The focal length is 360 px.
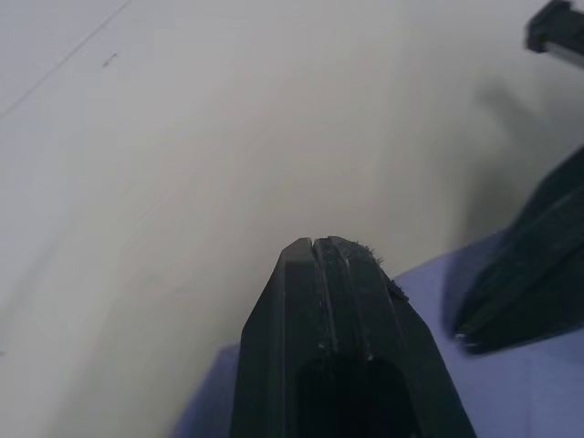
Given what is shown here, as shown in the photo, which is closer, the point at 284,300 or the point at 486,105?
the point at 284,300

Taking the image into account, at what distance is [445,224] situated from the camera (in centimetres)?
10.9

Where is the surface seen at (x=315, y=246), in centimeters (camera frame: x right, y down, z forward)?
(0.5, 0.7, 8.3)

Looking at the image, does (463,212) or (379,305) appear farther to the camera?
(463,212)

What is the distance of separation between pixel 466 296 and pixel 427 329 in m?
0.030

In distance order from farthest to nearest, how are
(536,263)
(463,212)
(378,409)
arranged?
(463,212) > (536,263) > (378,409)

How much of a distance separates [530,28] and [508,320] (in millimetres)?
98

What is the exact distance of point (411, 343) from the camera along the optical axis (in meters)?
0.060

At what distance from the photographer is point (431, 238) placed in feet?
0.352

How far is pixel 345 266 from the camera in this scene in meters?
0.072

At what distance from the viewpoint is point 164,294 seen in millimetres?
108

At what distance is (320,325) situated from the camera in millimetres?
61

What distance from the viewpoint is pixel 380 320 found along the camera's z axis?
6.1 cm

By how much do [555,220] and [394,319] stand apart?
0.043 meters

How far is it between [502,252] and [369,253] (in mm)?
33

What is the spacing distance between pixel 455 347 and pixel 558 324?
0.025 meters

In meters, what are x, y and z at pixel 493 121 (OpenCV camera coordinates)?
(0.073, -0.035, 0.130)

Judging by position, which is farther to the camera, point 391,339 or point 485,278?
point 485,278

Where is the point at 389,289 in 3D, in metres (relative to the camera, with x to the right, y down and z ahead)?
(0.018, 0.014, 0.068)

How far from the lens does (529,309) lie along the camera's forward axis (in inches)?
2.92

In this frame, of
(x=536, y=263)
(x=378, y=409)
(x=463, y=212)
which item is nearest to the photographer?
(x=378, y=409)

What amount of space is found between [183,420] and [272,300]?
0.045 metres

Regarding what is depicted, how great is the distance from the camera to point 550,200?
0.253 ft
